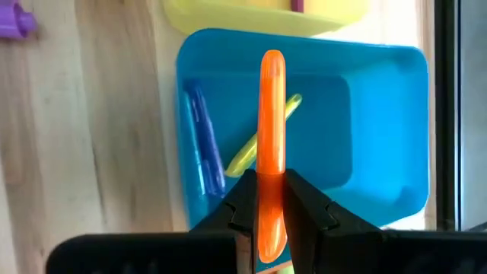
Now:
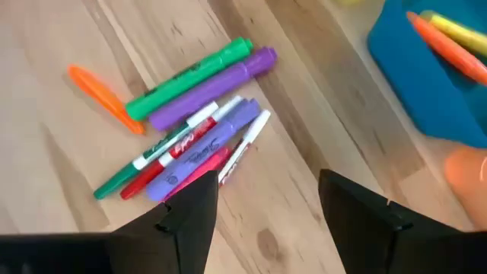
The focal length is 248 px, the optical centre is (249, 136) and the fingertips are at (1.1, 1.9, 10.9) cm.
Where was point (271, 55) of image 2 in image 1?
[25, 18]
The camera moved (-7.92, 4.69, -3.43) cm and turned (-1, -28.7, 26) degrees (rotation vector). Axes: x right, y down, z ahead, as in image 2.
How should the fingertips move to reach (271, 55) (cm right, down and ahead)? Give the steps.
Same point in image 1: (25, 18)
Lens distortion: small
With the camera's turn undone = (25, 18) rotated by (1, 28.7, -26) degrees = (167, 103)
Disparity in x = 167 - 271 = -104 px
Pixels from centre = 167 - 249 = -82 px
Depth = (focal length * move right - pixels from centre * move ahead) / disparity = (248 * (-7.92) - (-82) * (-3.43)) / (-104) = (-1964.16 - 281.26) / (-104) = -2245.42 / (-104) = 21.6 cm
Right of the camera = (x - centre x) * depth / focal length = (271 - 249) * 21.6 / 248 = 1.9 cm
Down from the camera = (y - centre y) * depth / focal length = (55 - 136) * 21.6 / 248 = -7.1 cm
Offset = (right, down, depth) - fingertips = (1.9, -7.1, 21.6) - (1.1, 1.9, 10.9) = (0.8, -9.0, 10.7) cm
Between the fingers? no
